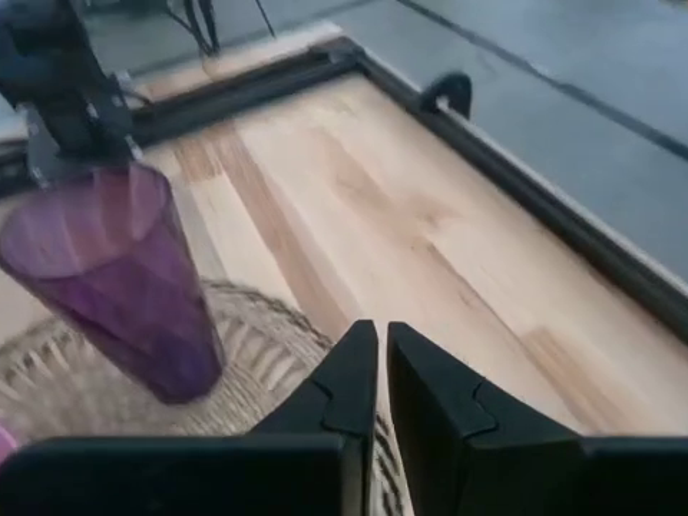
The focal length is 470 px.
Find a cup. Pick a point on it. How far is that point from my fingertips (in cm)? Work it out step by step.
Where the fingertips would meet: pixel (383, 341), depth ≈ 10.9 cm
Cup: pixel (93, 250), depth ≈ 28.1 cm
Forward = object depth - fingertip depth = 28.1 - 10.9 = 17.2 cm
Right of the fingertips ≈ -16.0 cm
Down from the fingertips ≈ -2.6 cm
Total distance = √(forward² + right² + down²) = √(17.2² + (-16.0)² + (-2.6)²) = 23.6 cm
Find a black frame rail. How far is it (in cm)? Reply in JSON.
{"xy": [179, 115], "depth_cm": 57.8}
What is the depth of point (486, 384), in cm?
7.3
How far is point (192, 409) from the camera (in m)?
0.325
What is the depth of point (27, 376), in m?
0.360
